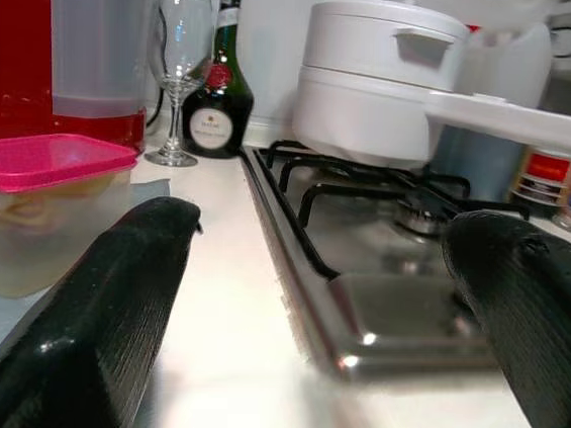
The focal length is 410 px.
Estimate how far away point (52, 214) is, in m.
0.209
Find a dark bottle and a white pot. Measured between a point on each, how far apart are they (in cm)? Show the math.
Dark bottle: pixel (216, 111), depth: about 54.4 cm
White pot: pixel (378, 37), depth: about 42.6 cm
Offset across the image: about 19.9 cm
Depth offset = 54.4 - 42.6 = 11.8 cm
Total distance = sqrt(offset across the image^2 + depth offset^2) = sqrt(19.9^2 + 11.8^2) = 23.1 cm
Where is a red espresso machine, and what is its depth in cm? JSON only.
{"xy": [62, 10], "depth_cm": 38.1}
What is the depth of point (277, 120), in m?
0.684
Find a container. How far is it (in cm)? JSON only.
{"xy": [45, 192], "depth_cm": 20.0}
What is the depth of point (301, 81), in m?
0.508
